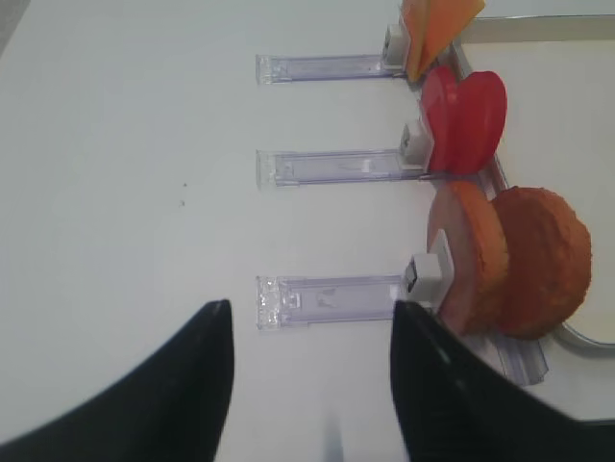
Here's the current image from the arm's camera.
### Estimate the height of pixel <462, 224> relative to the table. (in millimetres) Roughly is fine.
90

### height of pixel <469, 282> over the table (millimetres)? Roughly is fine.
78

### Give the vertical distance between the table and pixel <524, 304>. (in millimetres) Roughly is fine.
58

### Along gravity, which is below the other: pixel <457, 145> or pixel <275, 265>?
pixel <275, 265>

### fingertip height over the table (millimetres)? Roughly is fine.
202

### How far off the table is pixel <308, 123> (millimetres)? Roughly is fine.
0

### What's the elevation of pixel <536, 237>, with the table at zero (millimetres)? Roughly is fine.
83

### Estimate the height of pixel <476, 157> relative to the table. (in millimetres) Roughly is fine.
46

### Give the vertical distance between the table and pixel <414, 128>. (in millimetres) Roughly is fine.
42

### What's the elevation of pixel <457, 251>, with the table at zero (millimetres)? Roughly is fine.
74

